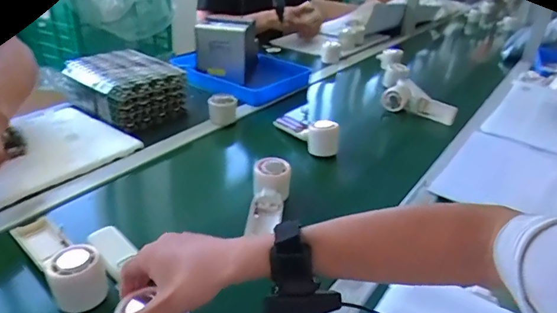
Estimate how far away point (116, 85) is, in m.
0.887
